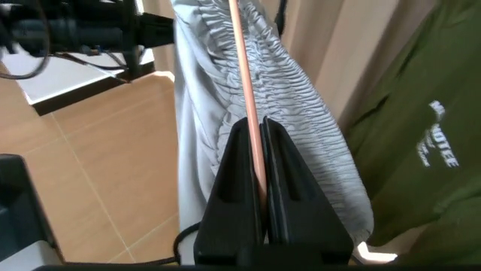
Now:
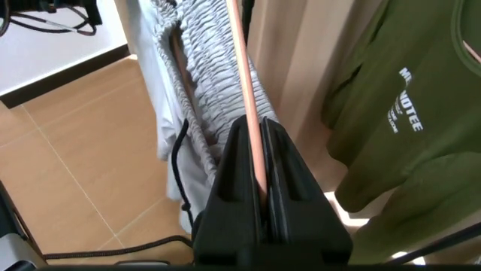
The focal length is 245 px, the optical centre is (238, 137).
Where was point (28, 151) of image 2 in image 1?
[52, 158]
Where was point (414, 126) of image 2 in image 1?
[448, 161]
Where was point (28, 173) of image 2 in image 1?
[51, 179]
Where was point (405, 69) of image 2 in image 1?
[437, 102]
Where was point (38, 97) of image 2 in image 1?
[67, 106]
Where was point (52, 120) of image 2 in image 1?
[78, 129]
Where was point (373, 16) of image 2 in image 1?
[403, 47]
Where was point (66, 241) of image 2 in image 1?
[79, 250]
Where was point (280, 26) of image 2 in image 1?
[306, 52]
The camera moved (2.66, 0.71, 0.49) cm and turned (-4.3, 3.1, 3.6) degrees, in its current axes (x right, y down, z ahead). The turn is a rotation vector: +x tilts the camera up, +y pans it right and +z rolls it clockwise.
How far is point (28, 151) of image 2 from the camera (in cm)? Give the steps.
In image 1: (52, 158)
Lens distortion: small
Corrected for the turn = (52, 158) rotated by (4.3, -3.1, -3.6) degrees = (33, 153)
Parallax in x = 33 - 28 = 5 px, too small to triangulate
Depth ≈ 130.7 cm
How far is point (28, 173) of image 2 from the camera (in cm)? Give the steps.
In image 1: (51, 179)
Lens distortion: small
Corrected for the turn = (51, 179) rotated by (4.3, -3.1, -3.6) degrees = (34, 174)
Parallax in x = 34 - 28 = 6 px, too small to triangulate
Depth ≈ 122.9 cm
